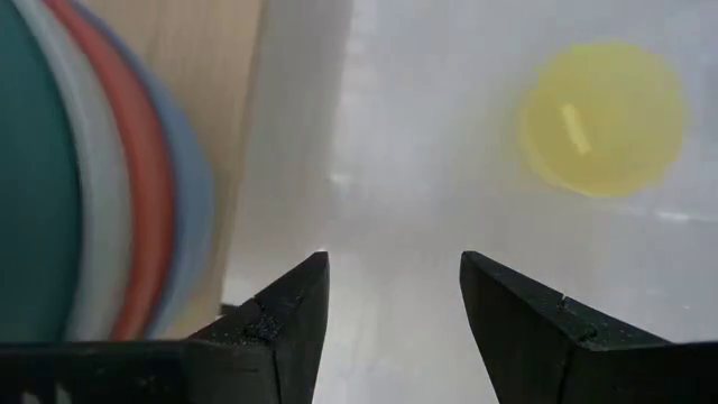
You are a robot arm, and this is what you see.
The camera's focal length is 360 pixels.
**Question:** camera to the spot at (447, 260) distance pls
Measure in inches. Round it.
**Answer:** 13 inches

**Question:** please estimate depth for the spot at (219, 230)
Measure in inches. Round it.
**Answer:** 7 inches

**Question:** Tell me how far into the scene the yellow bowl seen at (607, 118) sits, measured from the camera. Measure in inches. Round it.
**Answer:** 12 inches

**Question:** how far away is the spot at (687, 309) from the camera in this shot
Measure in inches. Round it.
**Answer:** 12 inches

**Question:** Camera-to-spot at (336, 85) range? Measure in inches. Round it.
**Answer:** 13 inches

